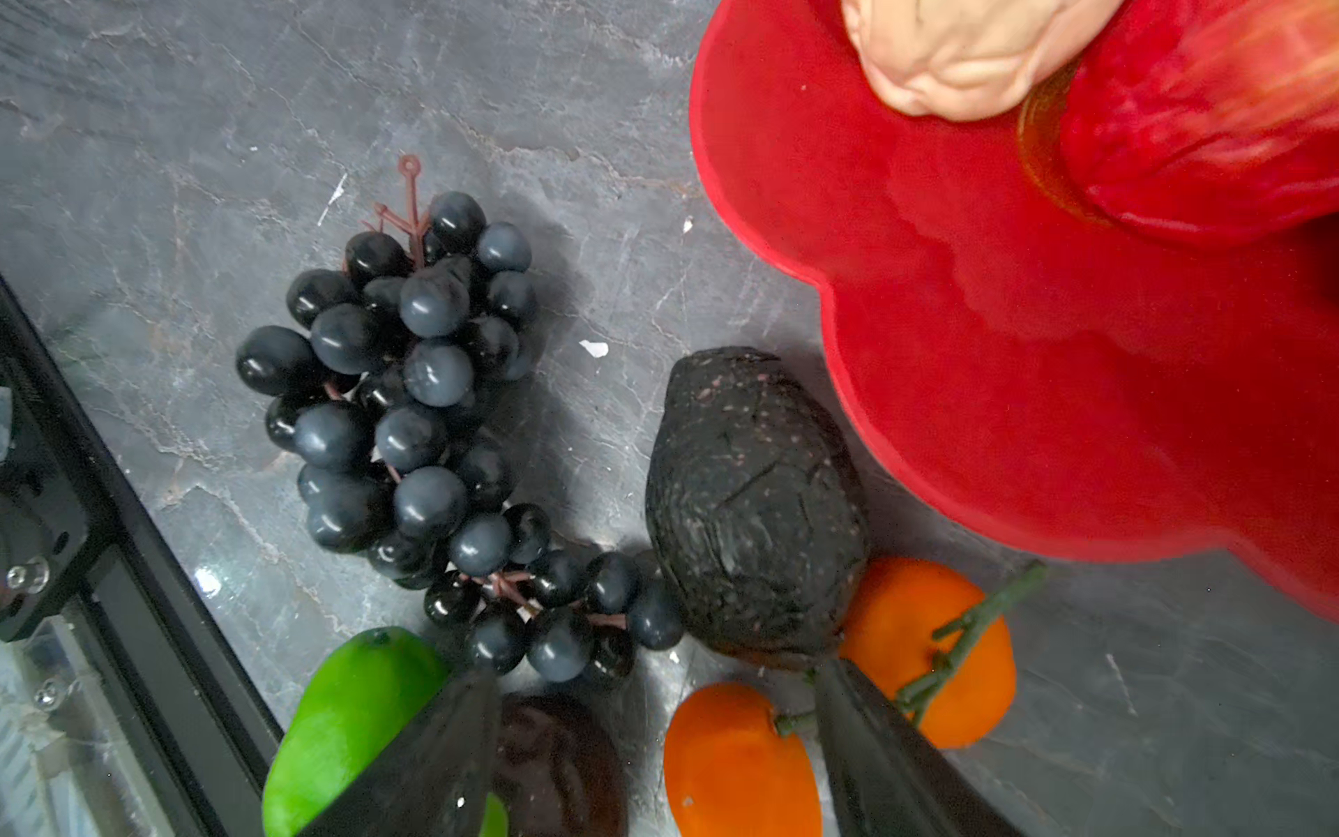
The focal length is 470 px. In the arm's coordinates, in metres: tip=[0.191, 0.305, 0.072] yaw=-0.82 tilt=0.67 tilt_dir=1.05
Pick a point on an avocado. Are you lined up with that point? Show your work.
Avocado: at (754, 500)
Spot straight below the gripper: (687, 620)
Offset right in the picture ≈ 0.022 m
Offset up in the picture ≈ 0.034 m
Picture right, in the arm's axes = (cos(yaw), sin(yaw)) = (cos(-0.82), sin(-0.82)) = (0.682, -0.731)
Picture up, in the arm's axes = (-sin(yaw), cos(yaw)) = (0.731, 0.682)
Move = offset right · picture right + offset up · picture up = 0.022 · (0.682, -0.731) + 0.034 · (0.731, 0.682) = (0.040, 0.007) m
Goal = tip + move = (0.191, 0.305) + (0.040, 0.007) = (0.231, 0.312) m
Length of the move = √(0.040² + 0.007²) = 0.041 m
Lined up (within 0.02 m)? 0.041 ≥ 0.02, so no
